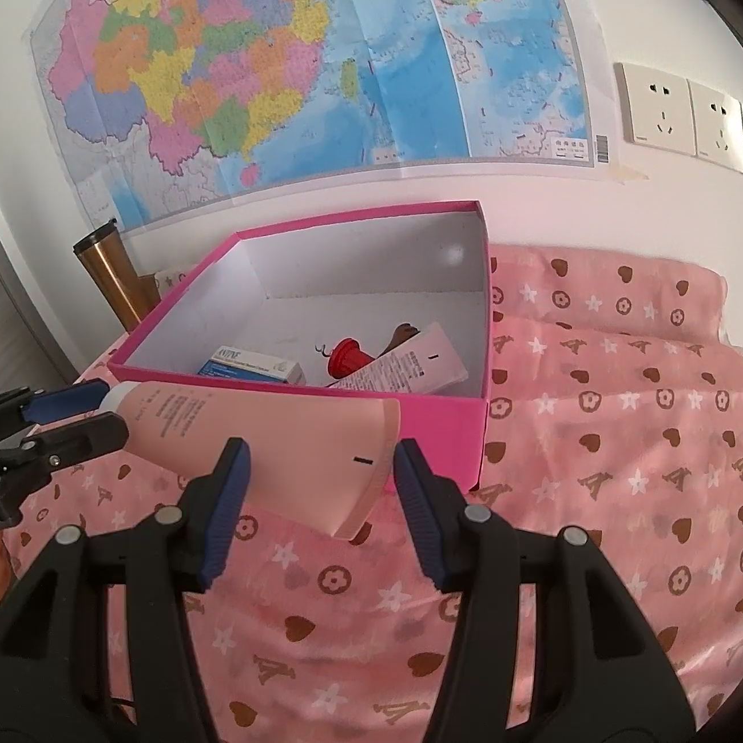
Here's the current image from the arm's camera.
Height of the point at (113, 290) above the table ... 9.1 centimeters
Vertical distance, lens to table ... 21.8 centimeters
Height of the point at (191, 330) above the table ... 6.0 centimeters
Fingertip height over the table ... 11.2 centimeters
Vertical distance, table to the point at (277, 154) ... 18.7 centimeters
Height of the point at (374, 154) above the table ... 16.3 centimeters
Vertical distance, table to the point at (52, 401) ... 14.3 centimeters
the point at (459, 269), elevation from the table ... 3.9 centimeters
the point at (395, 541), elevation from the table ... 0.0 centimeters
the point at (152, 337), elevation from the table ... 8.8 centimeters
